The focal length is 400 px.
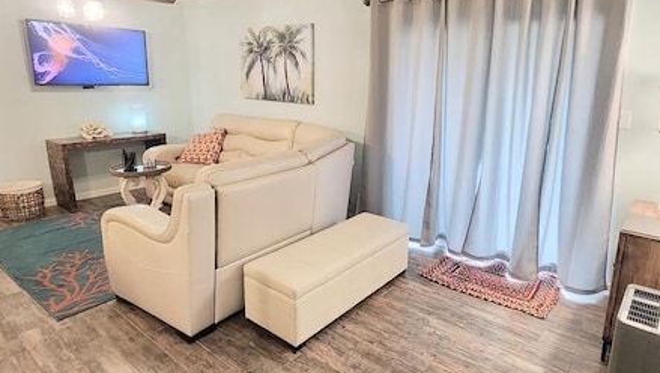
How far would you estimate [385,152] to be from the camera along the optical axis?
11.7 ft

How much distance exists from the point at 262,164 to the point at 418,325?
4.57 ft

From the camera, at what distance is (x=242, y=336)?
2452 mm

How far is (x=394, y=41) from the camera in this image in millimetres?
3257

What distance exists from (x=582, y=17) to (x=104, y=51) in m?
4.97

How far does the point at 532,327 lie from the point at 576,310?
0.40 m

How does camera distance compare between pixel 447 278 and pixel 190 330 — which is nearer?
pixel 190 330

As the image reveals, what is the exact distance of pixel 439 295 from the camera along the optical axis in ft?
9.10

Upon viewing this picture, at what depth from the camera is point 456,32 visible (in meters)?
2.91

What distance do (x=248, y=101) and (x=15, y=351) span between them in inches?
130

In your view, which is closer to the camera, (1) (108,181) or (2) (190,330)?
(2) (190,330)

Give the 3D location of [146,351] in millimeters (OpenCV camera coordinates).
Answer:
(-973, 891, 2370)

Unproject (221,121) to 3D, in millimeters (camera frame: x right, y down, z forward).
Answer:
(-1256, -795, 4972)

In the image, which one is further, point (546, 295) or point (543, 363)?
point (546, 295)

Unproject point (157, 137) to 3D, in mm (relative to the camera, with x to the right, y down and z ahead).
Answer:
(-2094, -620, 5261)

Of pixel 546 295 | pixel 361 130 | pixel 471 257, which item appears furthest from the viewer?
pixel 361 130

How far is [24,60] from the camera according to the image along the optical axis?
4549 millimetres

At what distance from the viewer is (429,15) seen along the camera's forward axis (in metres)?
3.01

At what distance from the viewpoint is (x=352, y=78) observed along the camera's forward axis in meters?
3.84

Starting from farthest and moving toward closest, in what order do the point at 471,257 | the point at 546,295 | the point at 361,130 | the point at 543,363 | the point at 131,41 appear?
the point at 131,41 > the point at 361,130 > the point at 471,257 > the point at 546,295 > the point at 543,363

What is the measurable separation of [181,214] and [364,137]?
6.56ft

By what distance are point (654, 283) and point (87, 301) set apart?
3.34 meters

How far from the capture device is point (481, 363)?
2107 mm
